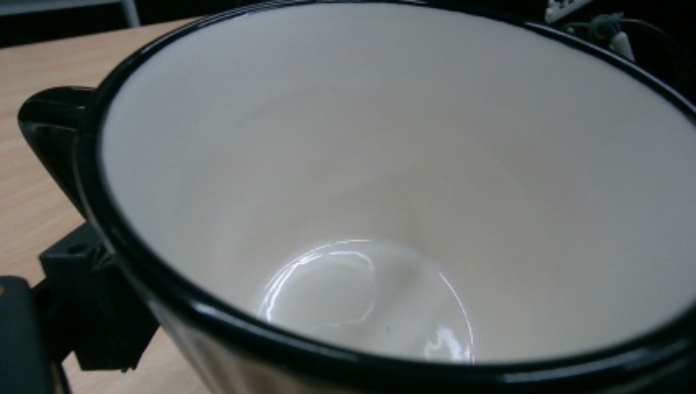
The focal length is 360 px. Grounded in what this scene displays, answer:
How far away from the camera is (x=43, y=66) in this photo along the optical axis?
0.357 meters

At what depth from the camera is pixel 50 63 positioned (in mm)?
364

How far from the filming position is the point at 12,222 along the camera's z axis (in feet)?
0.710

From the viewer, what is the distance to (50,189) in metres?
0.241

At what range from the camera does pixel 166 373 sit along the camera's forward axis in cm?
16.5

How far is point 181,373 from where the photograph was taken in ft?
0.544

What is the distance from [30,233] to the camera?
0.213 metres
